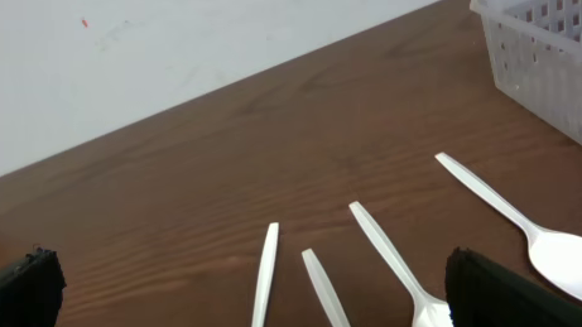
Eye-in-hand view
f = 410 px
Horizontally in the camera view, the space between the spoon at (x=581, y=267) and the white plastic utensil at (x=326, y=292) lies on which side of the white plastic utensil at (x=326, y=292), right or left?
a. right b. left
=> a. right
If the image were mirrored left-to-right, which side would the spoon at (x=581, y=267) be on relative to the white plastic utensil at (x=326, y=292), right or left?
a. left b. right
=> a. left
